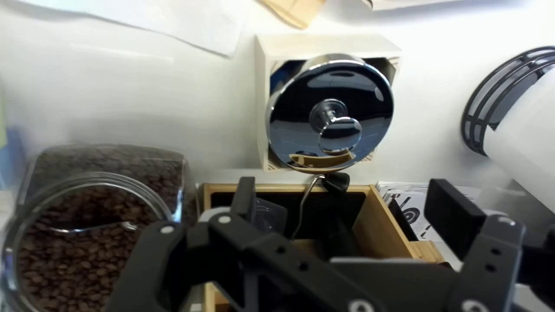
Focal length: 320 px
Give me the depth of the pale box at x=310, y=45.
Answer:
It's 298 mm away.
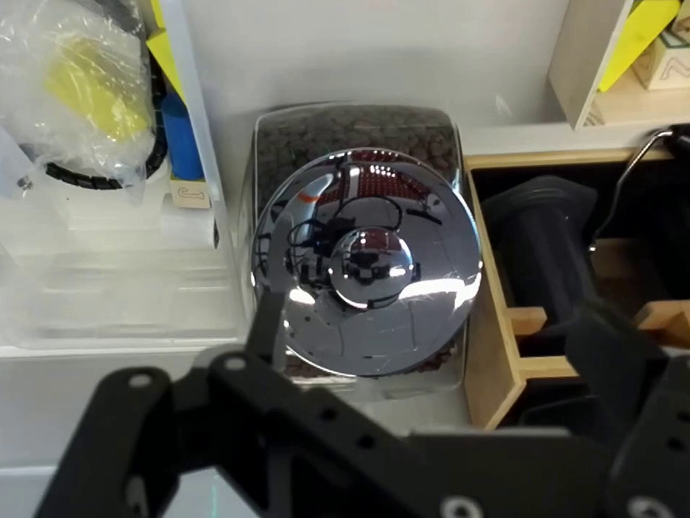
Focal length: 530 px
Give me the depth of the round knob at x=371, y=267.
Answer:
It's 283 mm away.
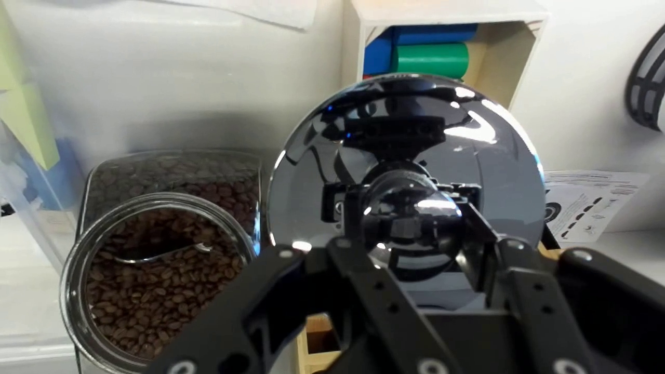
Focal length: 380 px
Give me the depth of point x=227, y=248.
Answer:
It's 299 mm away.
